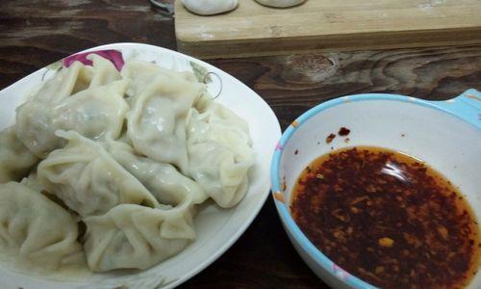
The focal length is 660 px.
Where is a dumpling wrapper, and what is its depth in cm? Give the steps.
Pixel: (89, 177)
Edges: (45, 159), (157, 206)
Apparent size = sqrt((157 - 45)**2 + (206 - 159)**2) = 121 px
True size ~ 7.3 cm
Depth = focal length * true size / apparent size = 660 * 7.3 / 121 = 39.8 cm
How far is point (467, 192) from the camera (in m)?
0.433
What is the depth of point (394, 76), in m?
0.549
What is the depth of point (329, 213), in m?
0.405
